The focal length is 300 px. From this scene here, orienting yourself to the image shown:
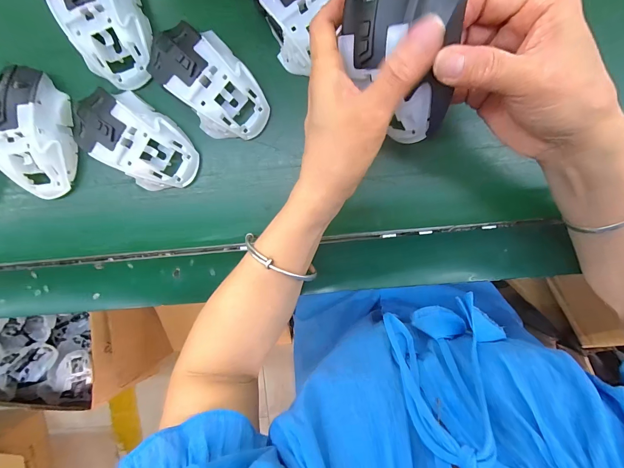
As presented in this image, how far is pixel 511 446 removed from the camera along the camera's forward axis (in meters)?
0.165

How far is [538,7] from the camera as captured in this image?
0.536 feet

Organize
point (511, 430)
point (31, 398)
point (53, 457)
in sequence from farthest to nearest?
1. point (53, 457)
2. point (31, 398)
3. point (511, 430)

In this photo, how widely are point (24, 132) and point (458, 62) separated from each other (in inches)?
13.50

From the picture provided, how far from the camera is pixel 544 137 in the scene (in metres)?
0.189

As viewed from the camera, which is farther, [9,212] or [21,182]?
[9,212]

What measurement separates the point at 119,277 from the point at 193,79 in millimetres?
202

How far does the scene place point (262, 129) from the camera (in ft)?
0.937

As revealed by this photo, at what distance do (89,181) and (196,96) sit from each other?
146mm

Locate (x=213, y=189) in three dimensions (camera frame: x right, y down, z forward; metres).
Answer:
(-0.096, -0.043, 0.296)

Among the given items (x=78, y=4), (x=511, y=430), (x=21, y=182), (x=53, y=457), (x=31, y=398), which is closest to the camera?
(x=511, y=430)

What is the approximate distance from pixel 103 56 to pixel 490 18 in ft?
0.980

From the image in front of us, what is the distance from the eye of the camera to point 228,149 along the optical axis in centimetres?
28.8

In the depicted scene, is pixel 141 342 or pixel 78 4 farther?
pixel 141 342

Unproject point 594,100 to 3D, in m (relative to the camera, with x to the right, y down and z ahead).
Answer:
(0.154, -0.073, 0.165)

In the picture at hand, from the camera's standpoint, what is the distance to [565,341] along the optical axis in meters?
0.419

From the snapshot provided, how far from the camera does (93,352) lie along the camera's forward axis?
26.89 inches

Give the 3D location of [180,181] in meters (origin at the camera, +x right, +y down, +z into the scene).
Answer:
(-0.125, -0.050, 0.287)

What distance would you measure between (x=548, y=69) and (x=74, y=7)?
1.115 feet

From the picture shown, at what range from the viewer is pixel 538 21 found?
166mm

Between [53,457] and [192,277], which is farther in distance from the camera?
[53,457]

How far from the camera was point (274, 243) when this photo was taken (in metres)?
0.229

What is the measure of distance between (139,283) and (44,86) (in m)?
0.198
